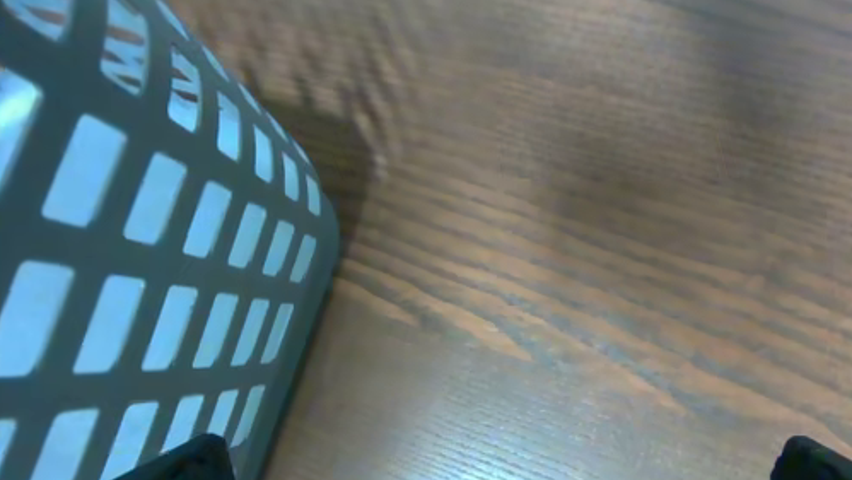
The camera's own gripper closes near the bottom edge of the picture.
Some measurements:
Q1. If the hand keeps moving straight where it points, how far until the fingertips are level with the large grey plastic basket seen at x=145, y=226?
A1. 6.7 centimetres

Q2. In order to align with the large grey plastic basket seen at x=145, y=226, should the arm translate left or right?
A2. Left

